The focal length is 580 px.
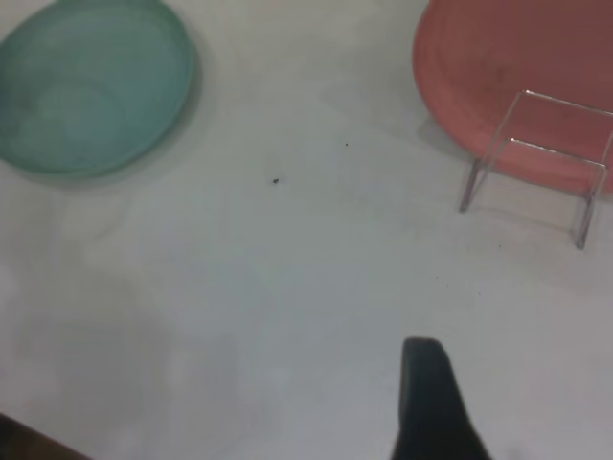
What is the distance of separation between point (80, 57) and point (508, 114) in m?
0.386

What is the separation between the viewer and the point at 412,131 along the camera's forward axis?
47.3 centimetres

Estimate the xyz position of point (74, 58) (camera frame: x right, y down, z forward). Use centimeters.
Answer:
(-21.3, -16.6, 55.2)

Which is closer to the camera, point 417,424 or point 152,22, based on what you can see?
point 417,424

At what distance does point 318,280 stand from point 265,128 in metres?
0.145

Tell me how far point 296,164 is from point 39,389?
0.261 meters

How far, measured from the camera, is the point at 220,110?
511mm

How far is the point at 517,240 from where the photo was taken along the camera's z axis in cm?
42.5

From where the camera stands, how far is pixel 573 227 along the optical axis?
0.422 meters

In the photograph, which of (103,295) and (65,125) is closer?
(103,295)

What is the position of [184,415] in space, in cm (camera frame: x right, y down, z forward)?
(-8.2, 12.7, 41.3)

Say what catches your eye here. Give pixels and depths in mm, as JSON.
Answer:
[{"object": "rack", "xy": [556, 152], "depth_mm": 420}, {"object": "plate", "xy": [91, 86], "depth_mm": 537}]

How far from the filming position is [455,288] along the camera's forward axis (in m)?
0.418

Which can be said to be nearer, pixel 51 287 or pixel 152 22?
pixel 51 287

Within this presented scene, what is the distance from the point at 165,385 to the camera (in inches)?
16.68

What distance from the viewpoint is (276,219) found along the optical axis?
462 mm

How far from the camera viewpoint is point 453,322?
40.9cm

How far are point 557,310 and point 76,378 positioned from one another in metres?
0.348
